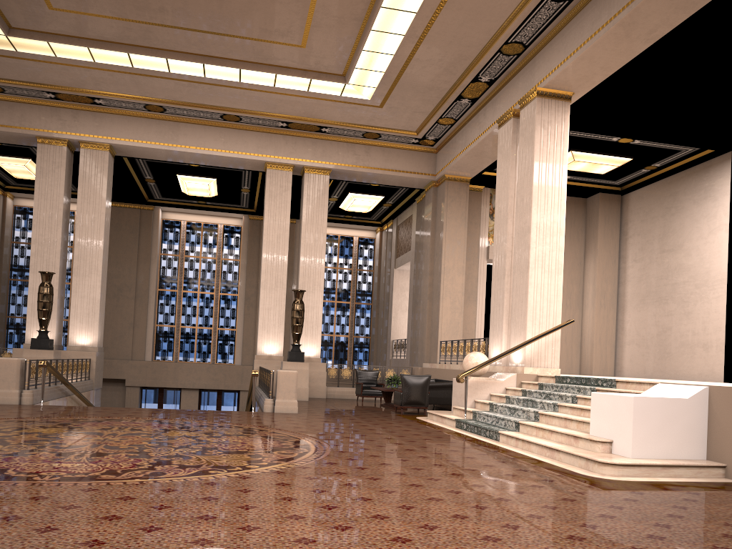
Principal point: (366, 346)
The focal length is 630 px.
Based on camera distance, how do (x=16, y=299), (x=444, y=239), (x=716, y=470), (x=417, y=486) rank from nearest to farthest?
(x=417, y=486)
(x=716, y=470)
(x=444, y=239)
(x=16, y=299)

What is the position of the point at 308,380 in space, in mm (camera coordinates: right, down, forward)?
(-1439, 847, 15748)

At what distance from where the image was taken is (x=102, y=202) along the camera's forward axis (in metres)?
16.3

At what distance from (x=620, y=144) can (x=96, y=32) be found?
11822 millimetres

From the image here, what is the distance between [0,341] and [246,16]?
52.1ft

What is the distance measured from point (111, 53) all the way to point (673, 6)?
10.8m

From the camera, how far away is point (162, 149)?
16483 millimetres

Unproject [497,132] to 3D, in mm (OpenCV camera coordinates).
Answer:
(2970, -4824, 14184)

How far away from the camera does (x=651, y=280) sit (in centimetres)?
1720

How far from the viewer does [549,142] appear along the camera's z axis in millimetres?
11903

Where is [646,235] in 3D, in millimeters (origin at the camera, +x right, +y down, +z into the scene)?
(7803, -3094, 17514)

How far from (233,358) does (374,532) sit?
825 inches

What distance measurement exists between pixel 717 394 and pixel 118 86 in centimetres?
1439

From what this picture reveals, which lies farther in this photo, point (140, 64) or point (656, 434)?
point (140, 64)

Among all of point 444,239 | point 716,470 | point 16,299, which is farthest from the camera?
point 16,299

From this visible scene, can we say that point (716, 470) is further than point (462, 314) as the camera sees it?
No

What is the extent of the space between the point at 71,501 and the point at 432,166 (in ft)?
51.1

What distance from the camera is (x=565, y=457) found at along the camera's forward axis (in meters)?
7.18

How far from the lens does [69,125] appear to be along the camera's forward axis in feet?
52.6

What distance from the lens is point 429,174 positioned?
59.0 feet

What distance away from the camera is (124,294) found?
74.6 ft

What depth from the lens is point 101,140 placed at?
16165 mm

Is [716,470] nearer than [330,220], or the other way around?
[716,470]
